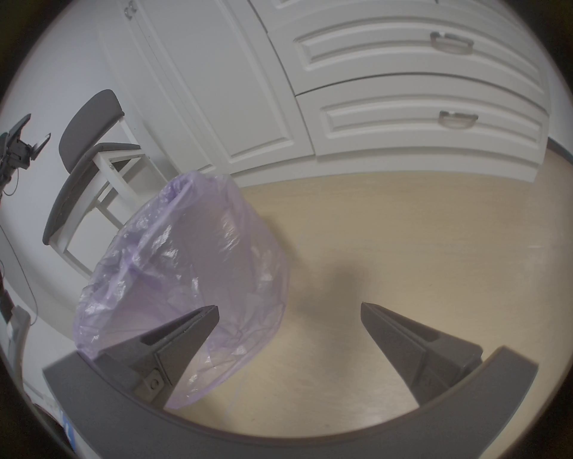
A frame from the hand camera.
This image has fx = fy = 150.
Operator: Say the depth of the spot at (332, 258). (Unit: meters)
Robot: around 0.295 m
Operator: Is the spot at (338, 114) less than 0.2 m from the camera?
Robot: no
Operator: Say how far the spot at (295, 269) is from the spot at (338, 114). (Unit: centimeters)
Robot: around 38.7 cm
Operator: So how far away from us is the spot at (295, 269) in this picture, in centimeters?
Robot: around 31.1 cm
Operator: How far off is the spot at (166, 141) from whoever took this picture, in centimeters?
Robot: around 59.4 cm
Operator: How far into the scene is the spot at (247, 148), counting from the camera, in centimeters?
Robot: around 50.7 cm
